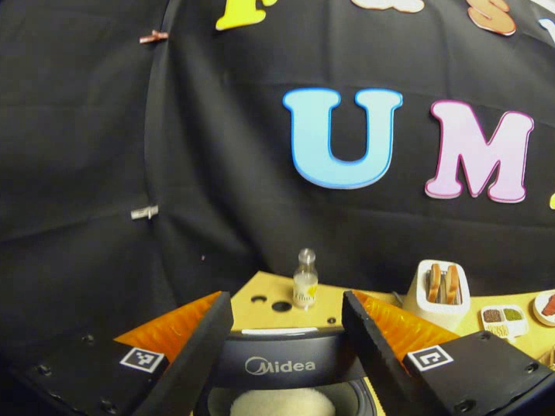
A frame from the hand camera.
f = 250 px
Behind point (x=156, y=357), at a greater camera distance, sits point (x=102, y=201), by 0.566 meters.
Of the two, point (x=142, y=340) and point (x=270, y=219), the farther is point (x=270, y=219).
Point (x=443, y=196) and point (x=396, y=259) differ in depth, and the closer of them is point (x=443, y=196).
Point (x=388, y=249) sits 0.650 meters from the camera.
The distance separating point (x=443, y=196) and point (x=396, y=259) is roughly 0.246 meters.
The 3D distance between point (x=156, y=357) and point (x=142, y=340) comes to 0.025 meters.
